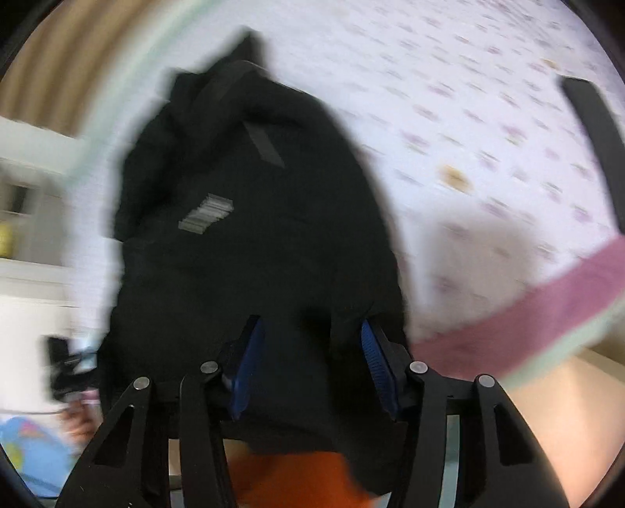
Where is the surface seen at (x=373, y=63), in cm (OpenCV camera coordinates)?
(8.4, -25.7, 22.9)

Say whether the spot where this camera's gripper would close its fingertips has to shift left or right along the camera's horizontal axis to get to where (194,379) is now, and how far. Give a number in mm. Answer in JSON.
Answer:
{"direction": "left", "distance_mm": 43}

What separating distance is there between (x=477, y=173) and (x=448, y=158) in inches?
1.20

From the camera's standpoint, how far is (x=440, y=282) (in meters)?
0.172

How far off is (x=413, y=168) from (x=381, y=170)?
3.1cm

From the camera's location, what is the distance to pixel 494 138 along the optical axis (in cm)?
15.3

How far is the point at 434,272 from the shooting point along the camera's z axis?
0.176 meters

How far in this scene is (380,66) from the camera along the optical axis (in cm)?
22.4

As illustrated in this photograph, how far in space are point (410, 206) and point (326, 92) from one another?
19.1cm

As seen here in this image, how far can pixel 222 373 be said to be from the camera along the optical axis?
0.079 metres

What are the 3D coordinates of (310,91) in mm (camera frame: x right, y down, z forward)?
(1, -226, 267)

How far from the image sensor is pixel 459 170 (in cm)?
17.2

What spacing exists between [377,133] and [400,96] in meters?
0.060

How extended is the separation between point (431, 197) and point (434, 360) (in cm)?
13.6

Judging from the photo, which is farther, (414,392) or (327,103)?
(327,103)

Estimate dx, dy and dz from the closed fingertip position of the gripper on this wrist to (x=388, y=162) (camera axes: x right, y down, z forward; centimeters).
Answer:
(7.4, -12.8, 7.7)

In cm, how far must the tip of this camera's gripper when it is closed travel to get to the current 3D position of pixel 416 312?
9.9

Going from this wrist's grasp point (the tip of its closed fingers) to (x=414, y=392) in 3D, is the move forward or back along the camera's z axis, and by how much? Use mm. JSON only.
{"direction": "back", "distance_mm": 60}

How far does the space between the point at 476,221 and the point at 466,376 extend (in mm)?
126

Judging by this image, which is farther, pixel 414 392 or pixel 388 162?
pixel 388 162

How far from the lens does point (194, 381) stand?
71 millimetres

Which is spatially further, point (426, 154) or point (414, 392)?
point (426, 154)

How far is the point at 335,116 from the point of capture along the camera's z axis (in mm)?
243

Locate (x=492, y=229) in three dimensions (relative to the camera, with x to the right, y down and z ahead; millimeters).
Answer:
(148, -24, 153)

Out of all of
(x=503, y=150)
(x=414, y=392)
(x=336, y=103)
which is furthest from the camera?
(x=336, y=103)

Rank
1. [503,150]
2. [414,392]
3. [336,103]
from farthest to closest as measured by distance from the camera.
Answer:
[336,103], [503,150], [414,392]

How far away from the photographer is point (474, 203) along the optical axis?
0.163m
